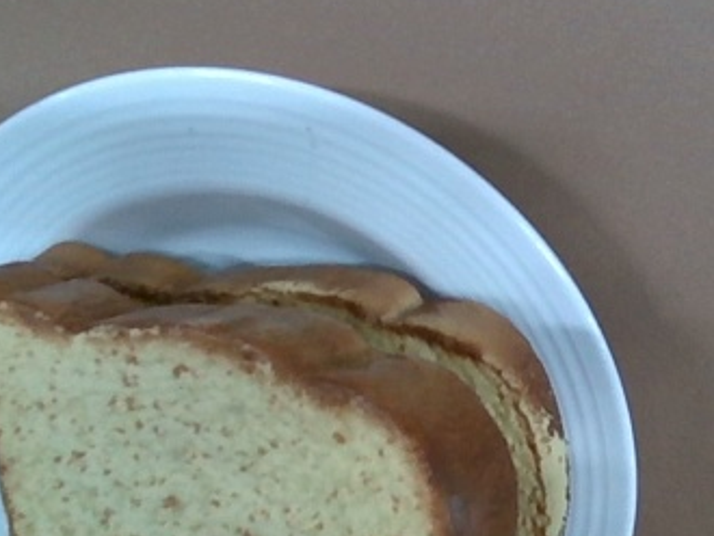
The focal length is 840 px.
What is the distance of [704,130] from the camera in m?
0.206

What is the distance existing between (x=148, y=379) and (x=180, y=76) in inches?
2.90

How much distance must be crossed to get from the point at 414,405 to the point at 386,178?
0.068m

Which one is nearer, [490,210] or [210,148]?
[490,210]

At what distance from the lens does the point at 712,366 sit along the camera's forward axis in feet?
0.726

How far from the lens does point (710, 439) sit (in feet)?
0.744

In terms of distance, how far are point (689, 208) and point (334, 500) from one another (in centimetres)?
12.3

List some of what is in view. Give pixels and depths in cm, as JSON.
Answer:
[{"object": "pale round plate", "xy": [197, 148], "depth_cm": 21.5}, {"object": "slice", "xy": [219, 491], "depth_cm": 17.1}]

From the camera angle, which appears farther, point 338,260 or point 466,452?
point 338,260

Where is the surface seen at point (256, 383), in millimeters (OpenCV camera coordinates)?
(-18, 22, 159)

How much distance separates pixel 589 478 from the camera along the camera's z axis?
205 millimetres

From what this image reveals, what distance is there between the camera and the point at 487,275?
199 mm

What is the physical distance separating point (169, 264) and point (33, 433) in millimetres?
54

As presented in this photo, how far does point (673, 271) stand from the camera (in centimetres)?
21.8

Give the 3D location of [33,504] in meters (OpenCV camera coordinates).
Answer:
(-0.074, 0.055, 0.202)

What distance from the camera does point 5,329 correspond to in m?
0.191

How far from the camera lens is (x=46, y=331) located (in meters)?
0.185
